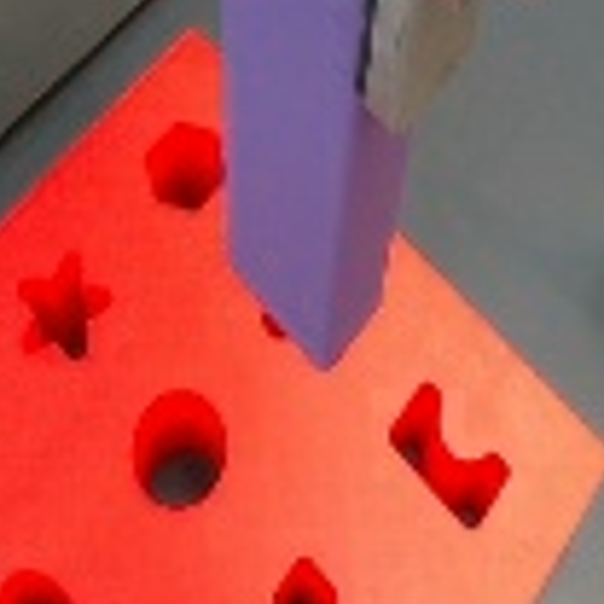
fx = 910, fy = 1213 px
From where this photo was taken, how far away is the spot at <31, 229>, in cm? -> Roughly 37.2 cm from the viewpoint.
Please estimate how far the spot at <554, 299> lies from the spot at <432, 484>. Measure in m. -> My estimate is 0.102 m.
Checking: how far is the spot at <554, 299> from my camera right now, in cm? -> 43.4 cm or so.
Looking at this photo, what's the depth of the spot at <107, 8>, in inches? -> I'd say 18.1 in.
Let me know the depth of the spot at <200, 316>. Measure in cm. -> I'd estimate 36.5 cm.
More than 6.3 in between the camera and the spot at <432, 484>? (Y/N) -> Y
